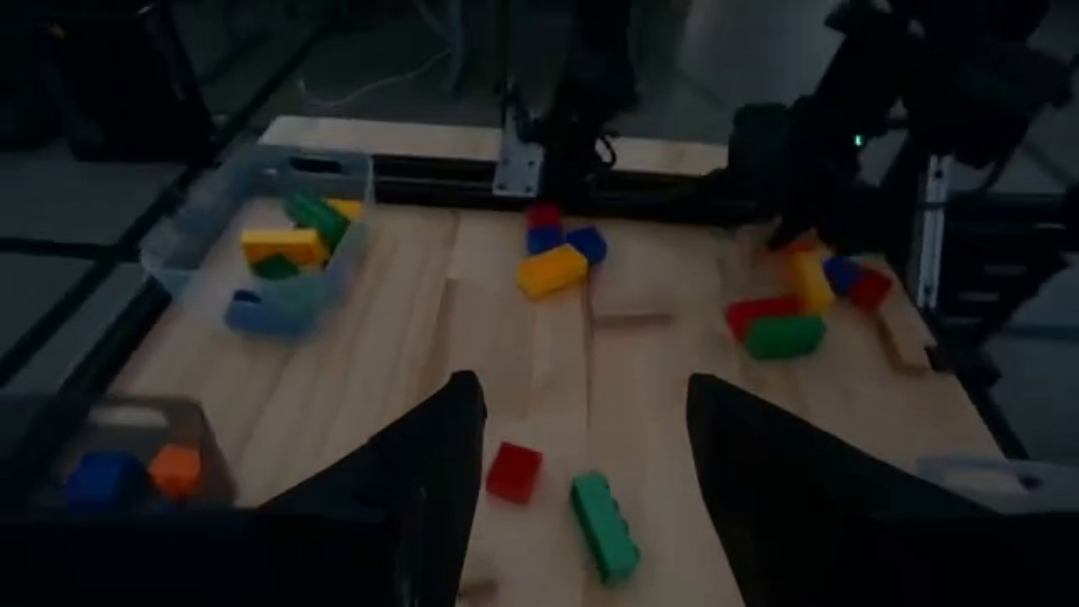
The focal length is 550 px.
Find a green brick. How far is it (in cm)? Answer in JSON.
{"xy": [616, 553], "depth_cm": 33.3}
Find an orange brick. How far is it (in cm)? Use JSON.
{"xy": [177, 462], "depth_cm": 35.4}
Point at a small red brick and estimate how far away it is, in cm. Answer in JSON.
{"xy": [515, 469], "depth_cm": 37.8}
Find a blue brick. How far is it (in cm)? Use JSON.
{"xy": [585, 238], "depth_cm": 55.9}
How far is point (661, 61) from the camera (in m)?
2.915
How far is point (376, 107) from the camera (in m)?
2.499
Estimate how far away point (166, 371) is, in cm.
44.9
